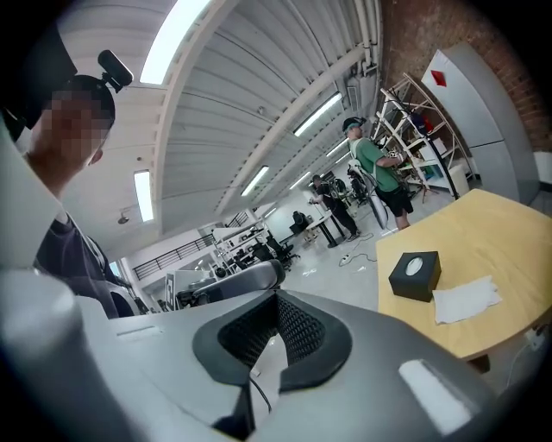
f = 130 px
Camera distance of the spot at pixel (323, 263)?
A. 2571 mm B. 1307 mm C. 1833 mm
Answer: A
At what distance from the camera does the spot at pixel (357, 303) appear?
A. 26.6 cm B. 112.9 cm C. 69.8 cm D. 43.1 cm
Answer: B
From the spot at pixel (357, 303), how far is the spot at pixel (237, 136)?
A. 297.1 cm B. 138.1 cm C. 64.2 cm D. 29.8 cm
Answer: A
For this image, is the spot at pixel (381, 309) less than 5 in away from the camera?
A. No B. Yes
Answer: A
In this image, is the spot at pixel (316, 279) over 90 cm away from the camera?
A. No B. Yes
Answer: B
